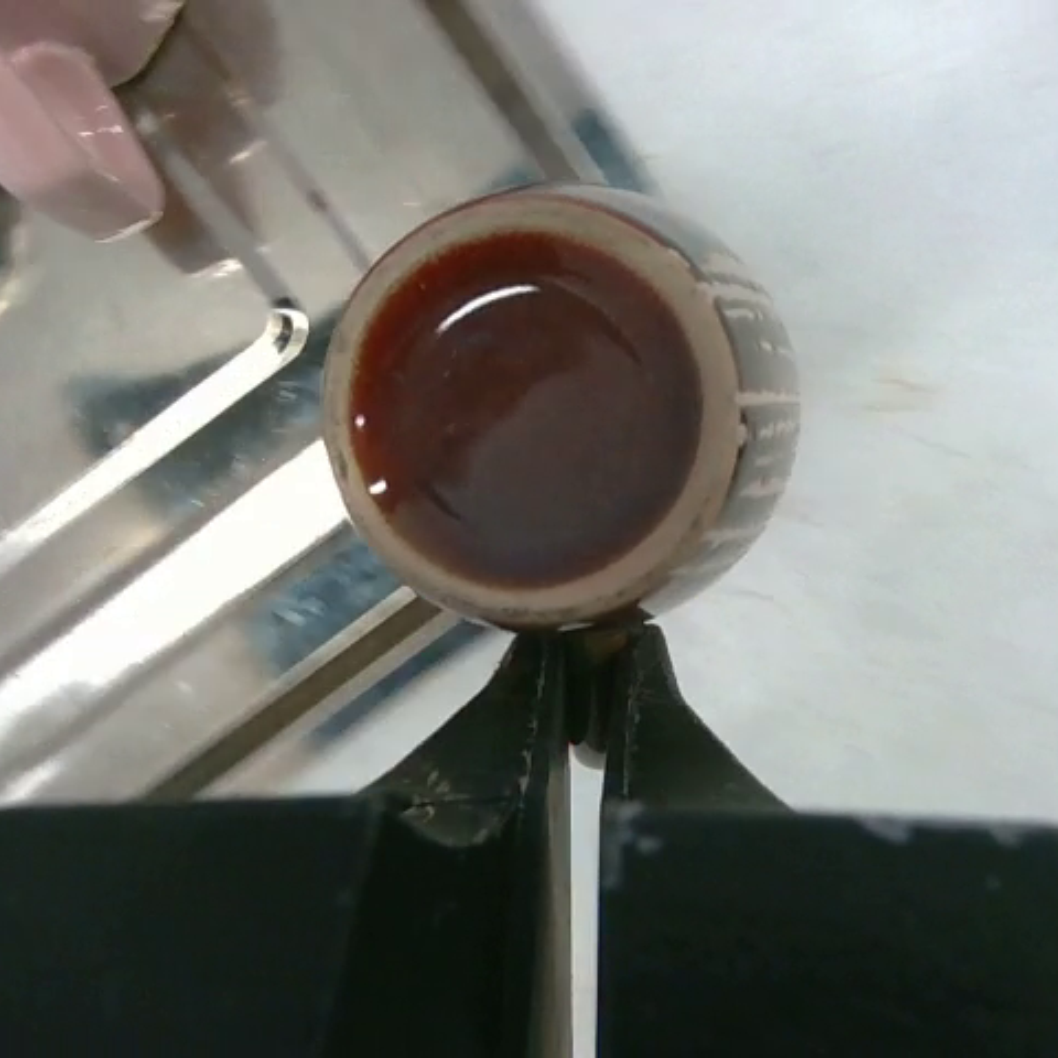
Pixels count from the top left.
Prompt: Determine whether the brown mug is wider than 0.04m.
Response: Yep.

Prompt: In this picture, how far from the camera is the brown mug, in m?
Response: The depth is 0.112m.

